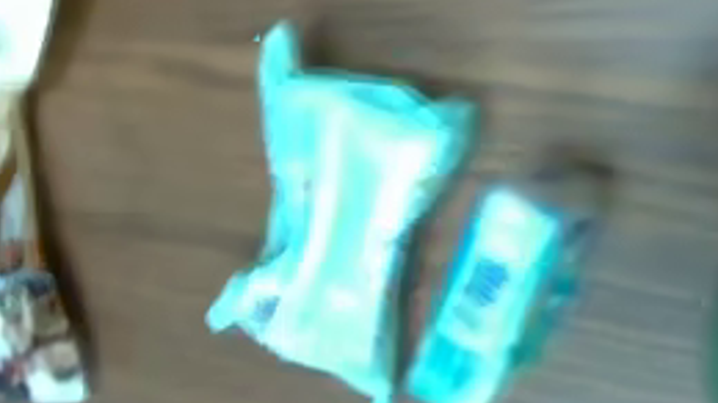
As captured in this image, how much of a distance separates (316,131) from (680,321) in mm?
132

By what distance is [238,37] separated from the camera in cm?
33.5

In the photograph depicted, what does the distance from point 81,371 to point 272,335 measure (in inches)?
4.92

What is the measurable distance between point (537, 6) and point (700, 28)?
5.1 cm

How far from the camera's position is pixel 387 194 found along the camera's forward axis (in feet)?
0.921

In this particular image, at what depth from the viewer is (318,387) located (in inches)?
13.86

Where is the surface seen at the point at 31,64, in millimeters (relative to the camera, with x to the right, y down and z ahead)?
(-125, -53, 353)

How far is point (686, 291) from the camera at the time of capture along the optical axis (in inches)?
11.00

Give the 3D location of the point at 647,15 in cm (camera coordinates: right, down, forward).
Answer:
(8.9, -5.7, 26.7)

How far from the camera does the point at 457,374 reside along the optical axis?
0.266 metres

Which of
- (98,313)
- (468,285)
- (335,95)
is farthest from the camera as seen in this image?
(98,313)

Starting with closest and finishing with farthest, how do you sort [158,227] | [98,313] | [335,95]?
[335,95] < [158,227] < [98,313]

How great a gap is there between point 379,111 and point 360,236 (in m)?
0.042

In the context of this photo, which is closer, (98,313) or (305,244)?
(305,244)

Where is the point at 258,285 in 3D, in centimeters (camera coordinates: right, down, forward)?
(-3.5, 3.0, 32.2)

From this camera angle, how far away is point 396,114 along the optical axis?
0.275 m

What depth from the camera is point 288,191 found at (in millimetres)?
304

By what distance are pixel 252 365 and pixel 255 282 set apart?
5.6 centimetres

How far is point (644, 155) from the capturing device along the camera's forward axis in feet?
0.906

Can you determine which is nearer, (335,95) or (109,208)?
(335,95)

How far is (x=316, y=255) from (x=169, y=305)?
100mm

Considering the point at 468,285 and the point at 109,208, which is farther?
the point at 109,208

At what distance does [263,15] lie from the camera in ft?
1.078
